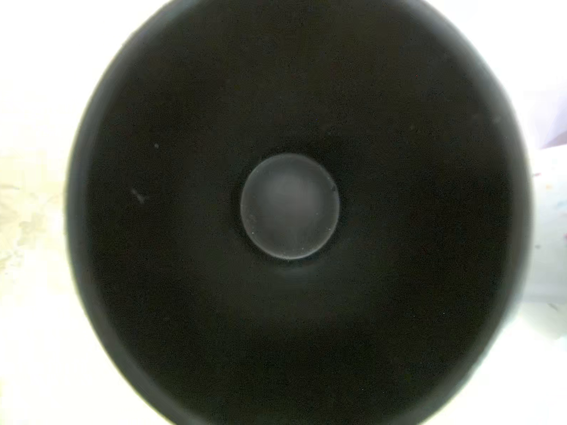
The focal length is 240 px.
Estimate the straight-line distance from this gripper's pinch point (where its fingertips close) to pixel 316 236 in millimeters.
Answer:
56

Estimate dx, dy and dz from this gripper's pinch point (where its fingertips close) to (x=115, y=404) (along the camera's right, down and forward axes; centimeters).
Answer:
(-11.0, 7.2, 6.6)

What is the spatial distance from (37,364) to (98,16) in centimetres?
22.1

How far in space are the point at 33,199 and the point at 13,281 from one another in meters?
0.053

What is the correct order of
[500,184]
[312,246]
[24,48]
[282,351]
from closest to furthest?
[500,184] < [282,351] < [312,246] < [24,48]

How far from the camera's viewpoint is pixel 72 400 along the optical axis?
0.161 metres

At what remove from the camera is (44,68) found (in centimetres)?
15.6

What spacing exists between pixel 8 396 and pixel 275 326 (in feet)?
0.690

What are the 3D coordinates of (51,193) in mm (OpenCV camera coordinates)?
(-154, -12, 158)

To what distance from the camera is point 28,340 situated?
0.525 ft

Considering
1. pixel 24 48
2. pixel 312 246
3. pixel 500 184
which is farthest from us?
pixel 24 48

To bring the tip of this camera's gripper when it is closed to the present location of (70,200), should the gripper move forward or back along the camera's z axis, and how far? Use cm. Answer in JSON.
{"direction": "back", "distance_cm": 4.9}

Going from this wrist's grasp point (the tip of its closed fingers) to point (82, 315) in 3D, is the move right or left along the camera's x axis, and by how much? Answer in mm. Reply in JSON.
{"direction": "left", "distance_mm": 133}

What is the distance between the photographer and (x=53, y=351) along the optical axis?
0.526ft

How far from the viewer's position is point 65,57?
0.511 feet

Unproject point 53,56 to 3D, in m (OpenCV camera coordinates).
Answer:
(-0.154, -0.098, 0.156)

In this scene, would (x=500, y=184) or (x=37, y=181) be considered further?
(x=37, y=181)

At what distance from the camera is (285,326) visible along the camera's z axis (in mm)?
85

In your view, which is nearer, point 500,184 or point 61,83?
point 500,184

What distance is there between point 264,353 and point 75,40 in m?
0.216

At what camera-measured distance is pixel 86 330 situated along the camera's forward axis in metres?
0.160

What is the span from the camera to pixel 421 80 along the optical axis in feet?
0.182

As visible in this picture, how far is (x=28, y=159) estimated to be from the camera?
0.157 metres

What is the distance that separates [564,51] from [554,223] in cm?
15.6

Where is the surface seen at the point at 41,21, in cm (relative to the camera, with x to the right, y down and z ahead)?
(-16.2, -12.0, 15.5)

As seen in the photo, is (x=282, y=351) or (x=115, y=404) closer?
(x=282, y=351)

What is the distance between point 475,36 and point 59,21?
27.8 cm
